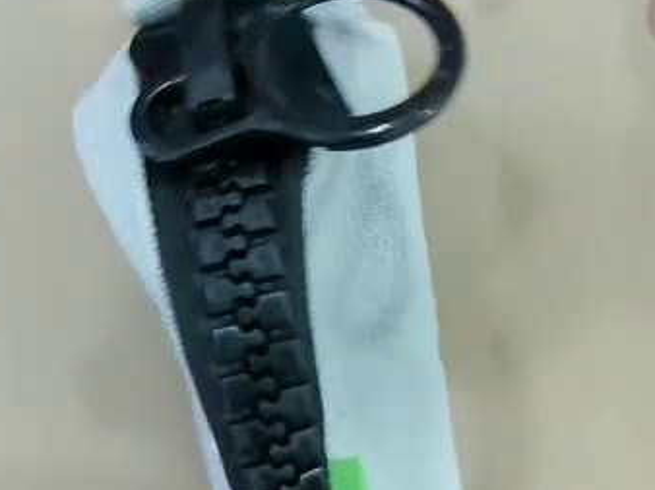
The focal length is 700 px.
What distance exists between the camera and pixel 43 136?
0.643ft

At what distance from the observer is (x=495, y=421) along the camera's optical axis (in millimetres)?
224

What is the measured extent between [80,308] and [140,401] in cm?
3.6

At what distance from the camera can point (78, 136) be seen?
0.645ft

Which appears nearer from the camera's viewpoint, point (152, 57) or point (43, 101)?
point (152, 57)

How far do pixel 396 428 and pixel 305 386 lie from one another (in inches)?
4.48

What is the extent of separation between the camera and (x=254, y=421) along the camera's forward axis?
0.353 ft

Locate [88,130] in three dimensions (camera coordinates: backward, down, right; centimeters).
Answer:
(-19.5, -3.4, -6.9)

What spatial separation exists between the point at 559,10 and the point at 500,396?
12.3 cm

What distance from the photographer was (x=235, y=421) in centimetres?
10.7

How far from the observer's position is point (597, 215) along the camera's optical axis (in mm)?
211

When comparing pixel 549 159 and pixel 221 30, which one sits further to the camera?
pixel 549 159

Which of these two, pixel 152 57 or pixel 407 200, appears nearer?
pixel 152 57

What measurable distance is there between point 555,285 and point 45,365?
0.540 ft

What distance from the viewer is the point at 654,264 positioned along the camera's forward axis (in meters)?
0.215

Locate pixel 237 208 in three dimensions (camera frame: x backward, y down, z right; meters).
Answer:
(-0.107, -0.006, -0.014)

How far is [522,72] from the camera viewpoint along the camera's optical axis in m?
0.200

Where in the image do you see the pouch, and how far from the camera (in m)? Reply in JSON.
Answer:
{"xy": [411, 359], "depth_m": 0.211}
